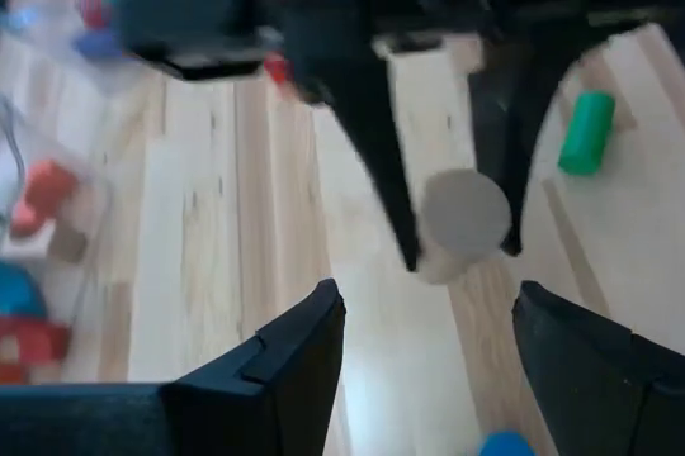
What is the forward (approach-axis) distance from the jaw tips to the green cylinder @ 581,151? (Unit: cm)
Approximately 20.4 cm
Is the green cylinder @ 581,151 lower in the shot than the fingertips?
No
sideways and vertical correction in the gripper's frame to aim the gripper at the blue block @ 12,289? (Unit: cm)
Left 33.1 cm, then down 10.8 cm
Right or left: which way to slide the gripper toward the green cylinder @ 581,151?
Right
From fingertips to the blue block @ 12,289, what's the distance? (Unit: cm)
Approximately 40.7 cm
